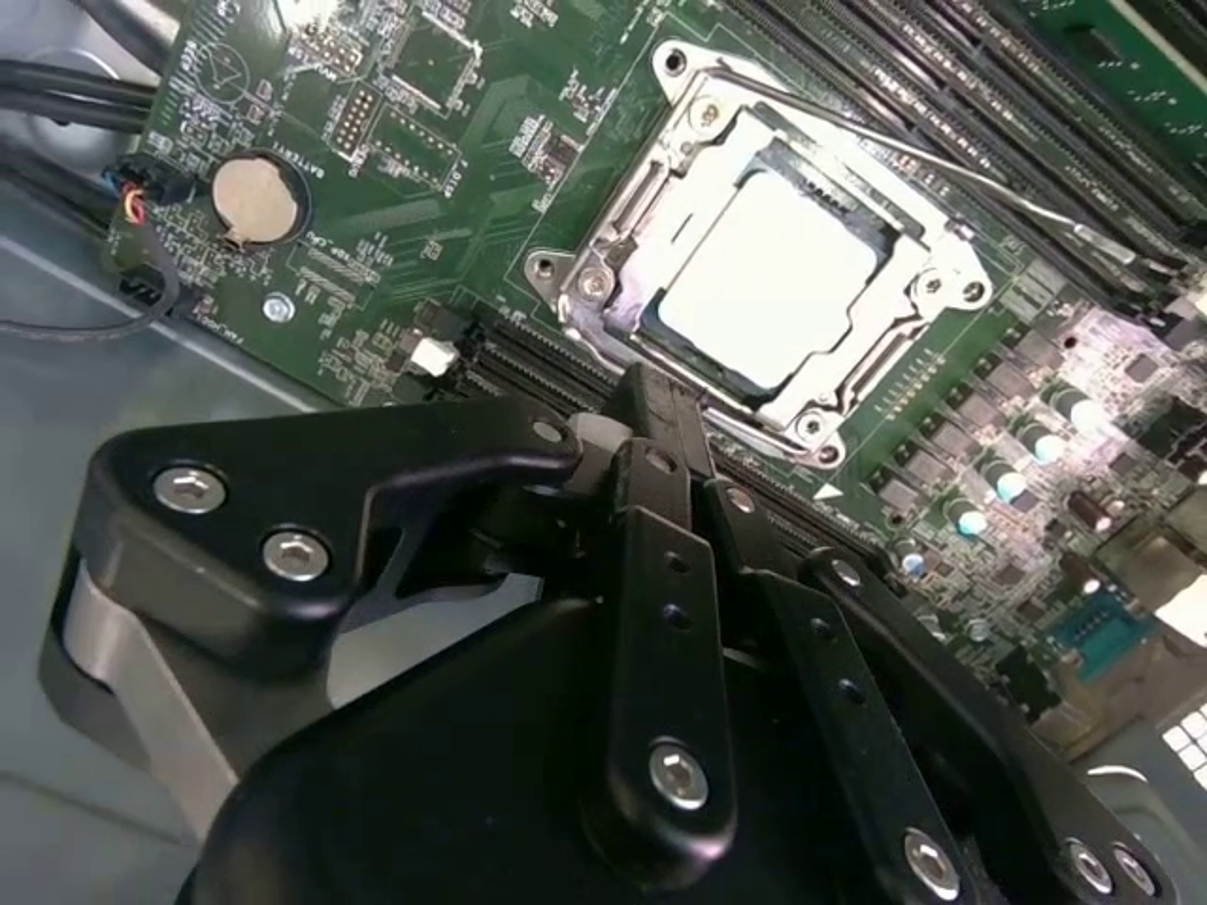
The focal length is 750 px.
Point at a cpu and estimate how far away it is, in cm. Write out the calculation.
Position in the image: (777, 281)
Opposite edges: (719, 362), (826, 210)
Size in pixels = √((826 - 719)² + (362 - 210)²) = 186 px
Actual size ≈ 4.4 cm
Depth = focal length × actual size / size in pixels = 750 × 4.4 / 186 = 17.7 cm
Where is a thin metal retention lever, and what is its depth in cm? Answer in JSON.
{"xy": [981, 180], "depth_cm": 17.6}
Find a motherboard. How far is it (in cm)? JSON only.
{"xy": [474, 132], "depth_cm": 17.6}
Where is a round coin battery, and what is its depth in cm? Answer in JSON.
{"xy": [255, 198], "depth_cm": 17.7}
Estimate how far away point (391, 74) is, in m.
0.171
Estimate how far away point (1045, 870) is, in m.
0.076
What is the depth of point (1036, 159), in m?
0.174
